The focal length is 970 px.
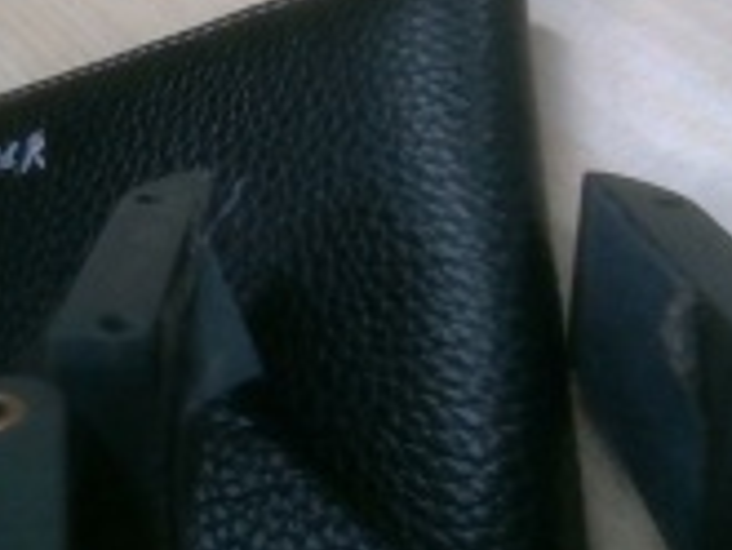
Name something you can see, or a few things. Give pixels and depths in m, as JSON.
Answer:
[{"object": "black leather wallet", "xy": [303, 228], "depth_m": 0.118}]

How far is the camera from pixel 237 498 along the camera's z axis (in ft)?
0.321

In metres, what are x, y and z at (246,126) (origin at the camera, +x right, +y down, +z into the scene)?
(-0.016, -0.020, 0.128)

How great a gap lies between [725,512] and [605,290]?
0.075ft

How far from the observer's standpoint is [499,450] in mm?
105

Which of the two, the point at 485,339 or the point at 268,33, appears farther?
the point at 268,33

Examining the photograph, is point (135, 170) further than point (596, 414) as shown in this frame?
Yes

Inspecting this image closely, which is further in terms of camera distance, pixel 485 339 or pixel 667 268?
pixel 485 339

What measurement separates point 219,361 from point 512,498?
0.034 m

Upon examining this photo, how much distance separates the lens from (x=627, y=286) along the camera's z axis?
0.087 meters

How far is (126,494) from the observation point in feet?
0.242

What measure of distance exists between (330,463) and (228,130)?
47mm

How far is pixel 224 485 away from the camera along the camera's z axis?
3.81 inches

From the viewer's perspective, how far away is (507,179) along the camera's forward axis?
0.115 m

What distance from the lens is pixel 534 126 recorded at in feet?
0.400

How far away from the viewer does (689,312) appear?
3.02 inches

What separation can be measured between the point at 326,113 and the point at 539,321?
1.71 inches

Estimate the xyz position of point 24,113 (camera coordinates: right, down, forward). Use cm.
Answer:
(-5.4, -2.5, 14.6)
